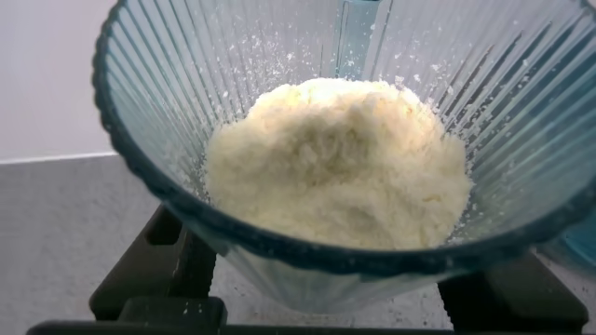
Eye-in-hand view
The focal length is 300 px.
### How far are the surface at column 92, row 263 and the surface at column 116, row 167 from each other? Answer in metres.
Approximately 0.134 m.

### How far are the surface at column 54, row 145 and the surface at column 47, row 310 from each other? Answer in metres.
Approximately 0.225 m.

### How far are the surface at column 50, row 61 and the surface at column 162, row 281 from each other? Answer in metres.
Approximately 0.348 m.

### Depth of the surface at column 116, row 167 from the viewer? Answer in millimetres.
Approximately 421 mm.

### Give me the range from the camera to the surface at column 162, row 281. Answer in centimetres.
Approximately 7.0 cm.

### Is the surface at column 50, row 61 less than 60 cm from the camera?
Yes.

